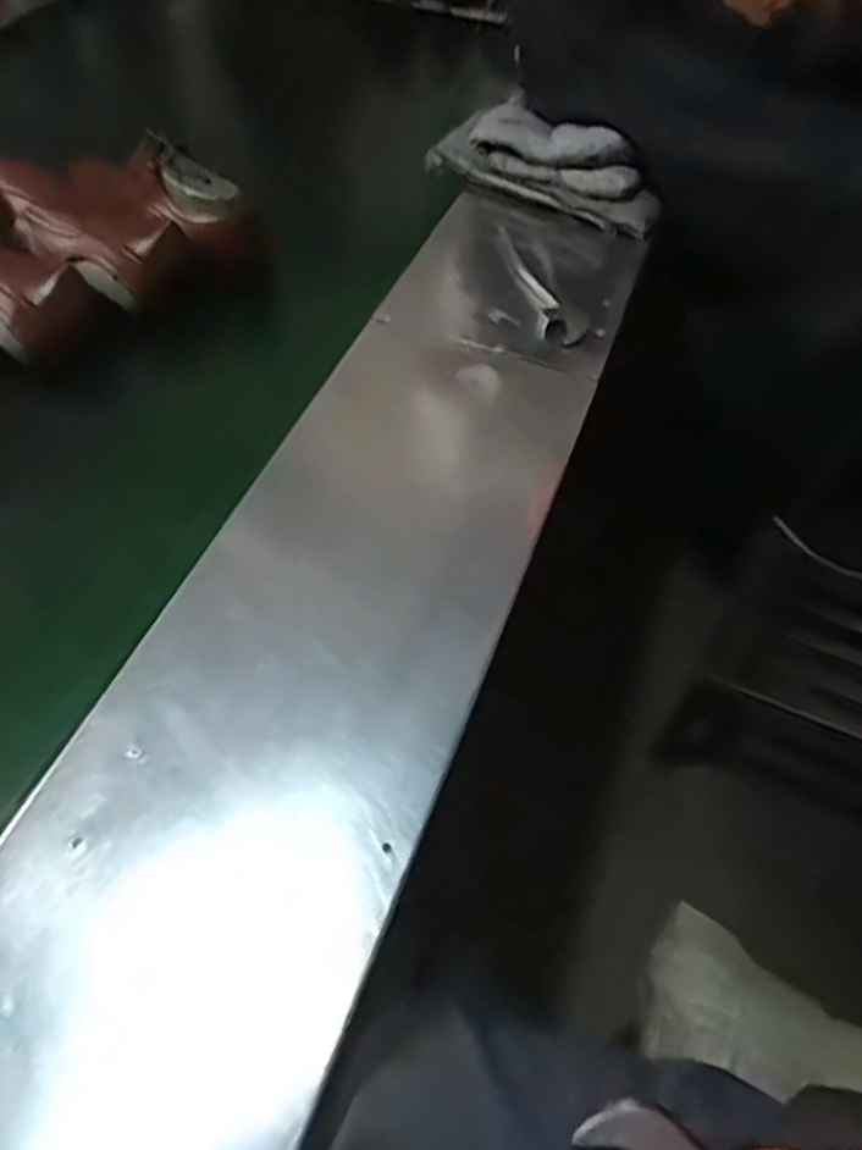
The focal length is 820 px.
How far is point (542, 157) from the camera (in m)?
0.86
